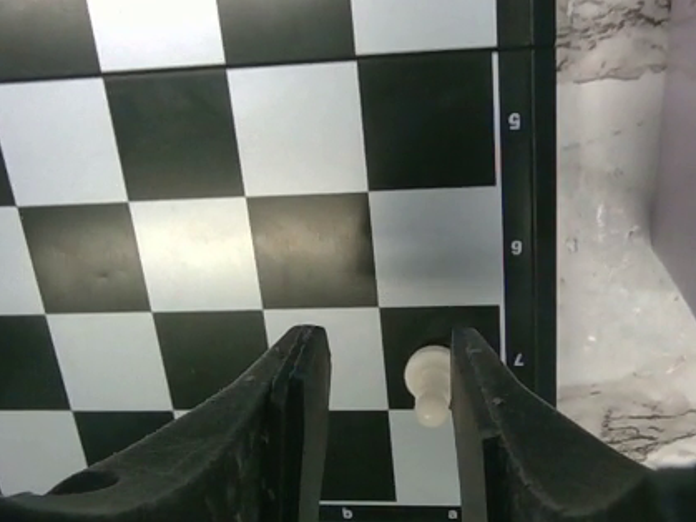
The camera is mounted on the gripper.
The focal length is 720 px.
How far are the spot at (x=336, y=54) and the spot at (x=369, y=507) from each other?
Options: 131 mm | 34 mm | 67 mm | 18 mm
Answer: 131 mm
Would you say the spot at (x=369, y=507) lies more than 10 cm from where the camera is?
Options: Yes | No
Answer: Yes
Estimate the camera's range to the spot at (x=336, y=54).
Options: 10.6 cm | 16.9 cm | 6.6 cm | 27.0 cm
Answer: 16.9 cm
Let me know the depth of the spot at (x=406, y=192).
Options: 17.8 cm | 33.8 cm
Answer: 17.8 cm
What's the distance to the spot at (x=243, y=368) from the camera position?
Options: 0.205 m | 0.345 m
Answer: 0.205 m
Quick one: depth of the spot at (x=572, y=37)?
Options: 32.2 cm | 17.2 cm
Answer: 17.2 cm
